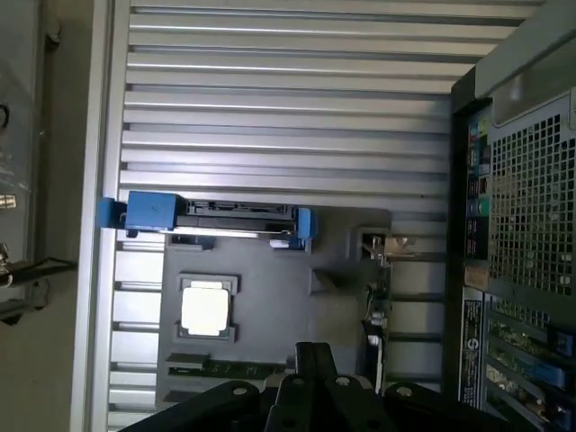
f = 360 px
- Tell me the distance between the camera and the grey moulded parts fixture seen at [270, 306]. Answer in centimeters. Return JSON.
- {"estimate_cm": 33.7}
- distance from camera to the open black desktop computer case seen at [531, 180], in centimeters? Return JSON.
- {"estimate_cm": 24.3}
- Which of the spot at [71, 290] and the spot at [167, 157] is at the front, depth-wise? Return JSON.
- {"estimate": "spot at [167, 157]"}
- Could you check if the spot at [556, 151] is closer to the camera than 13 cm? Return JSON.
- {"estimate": false}
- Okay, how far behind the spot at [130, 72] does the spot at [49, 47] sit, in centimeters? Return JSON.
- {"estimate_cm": 88.6}
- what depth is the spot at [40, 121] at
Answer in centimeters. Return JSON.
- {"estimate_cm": 115.4}
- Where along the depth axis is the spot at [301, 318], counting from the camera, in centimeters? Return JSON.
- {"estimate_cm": 33.7}
